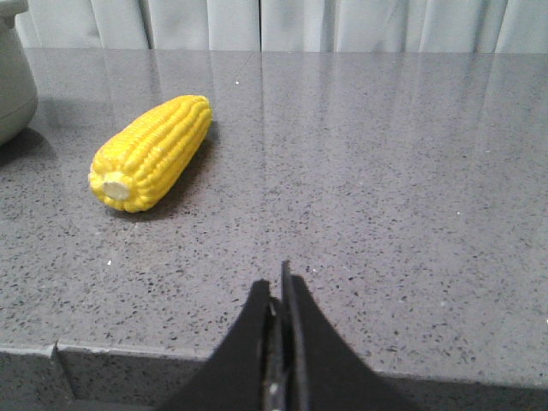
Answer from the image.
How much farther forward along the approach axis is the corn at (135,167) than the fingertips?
15.0 cm
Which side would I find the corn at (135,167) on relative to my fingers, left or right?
Left
